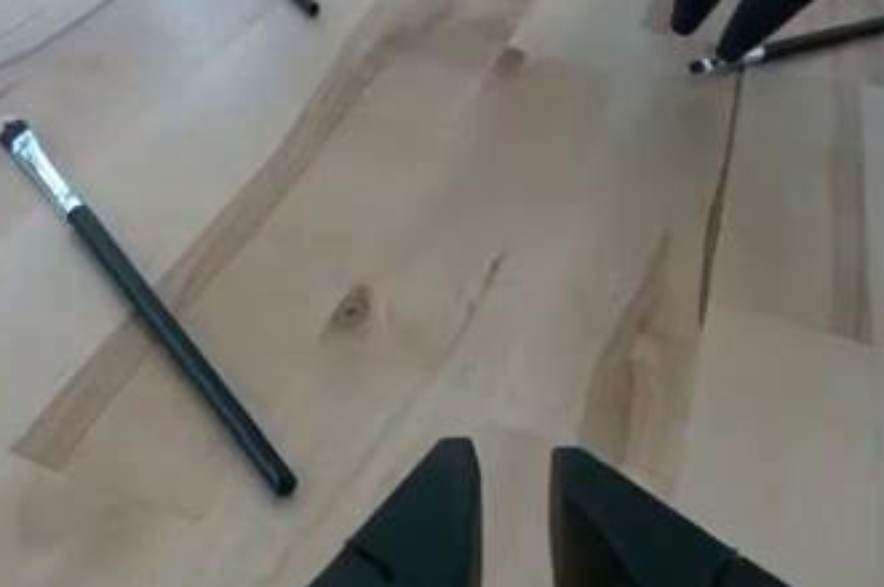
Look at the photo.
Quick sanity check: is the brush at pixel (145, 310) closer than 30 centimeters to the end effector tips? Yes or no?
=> Yes.
